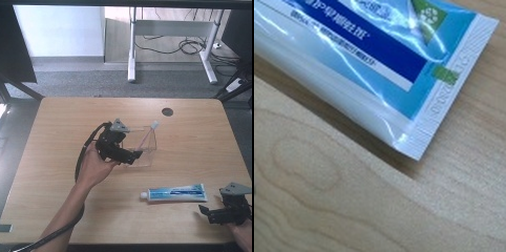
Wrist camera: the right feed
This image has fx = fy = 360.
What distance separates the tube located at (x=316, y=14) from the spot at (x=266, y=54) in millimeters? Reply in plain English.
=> Measured in 3D, the distance from the tube located at (x=316, y=14) to the spot at (x=266, y=54) is 22 mm.
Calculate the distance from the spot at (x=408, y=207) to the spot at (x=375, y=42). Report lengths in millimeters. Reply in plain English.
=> The straight-line distance between the spot at (x=408, y=207) and the spot at (x=375, y=42) is 54 mm.
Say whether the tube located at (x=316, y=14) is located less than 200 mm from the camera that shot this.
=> Yes
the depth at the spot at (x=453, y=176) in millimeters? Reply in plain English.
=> In this image, the depth of the spot at (x=453, y=176) is roughly 116 mm.
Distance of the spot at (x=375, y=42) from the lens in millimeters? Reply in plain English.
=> The spot at (x=375, y=42) appears at a camera distance of 117 mm.
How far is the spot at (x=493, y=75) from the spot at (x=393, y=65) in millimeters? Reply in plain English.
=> The distance of the spot at (x=493, y=75) from the spot at (x=393, y=65) is about 39 mm.
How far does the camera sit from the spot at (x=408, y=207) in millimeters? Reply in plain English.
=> In this image, the depth of the spot at (x=408, y=207) is roughly 113 mm.
